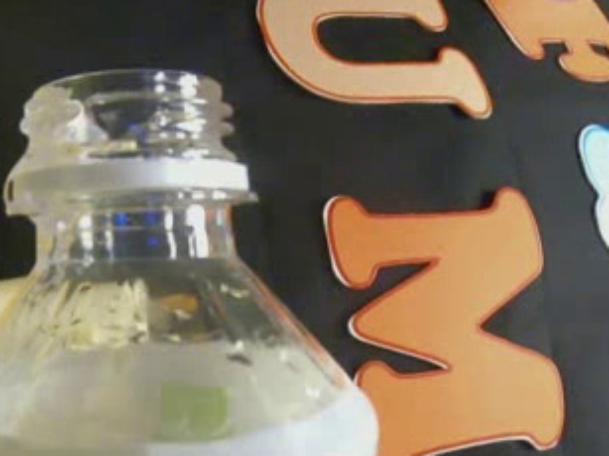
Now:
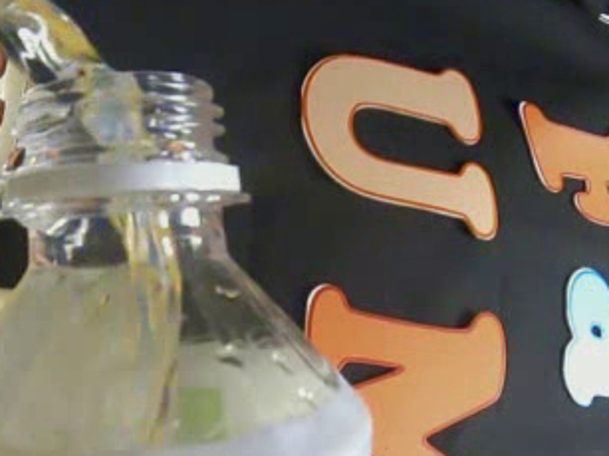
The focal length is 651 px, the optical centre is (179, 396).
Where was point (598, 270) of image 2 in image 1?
[604, 125]
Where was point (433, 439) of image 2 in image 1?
[486, 325]
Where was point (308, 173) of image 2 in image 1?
[288, 93]
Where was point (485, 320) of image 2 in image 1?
[506, 196]
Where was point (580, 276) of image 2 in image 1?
[588, 134]
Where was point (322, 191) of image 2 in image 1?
[307, 109]
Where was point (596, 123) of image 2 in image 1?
out of view
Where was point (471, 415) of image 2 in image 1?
[518, 293]
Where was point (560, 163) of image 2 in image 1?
[535, 31]
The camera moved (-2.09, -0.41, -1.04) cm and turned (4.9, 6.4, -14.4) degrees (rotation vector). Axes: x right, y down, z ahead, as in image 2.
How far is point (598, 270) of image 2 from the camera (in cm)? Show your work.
Same point in image 1: (604, 125)
Lens distortion: too large to triangulate
Depth ≈ 87.0 cm
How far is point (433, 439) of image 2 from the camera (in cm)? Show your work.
Same point in image 1: (486, 325)
Lens distortion: too large to triangulate
Depth ≈ 77.3 cm
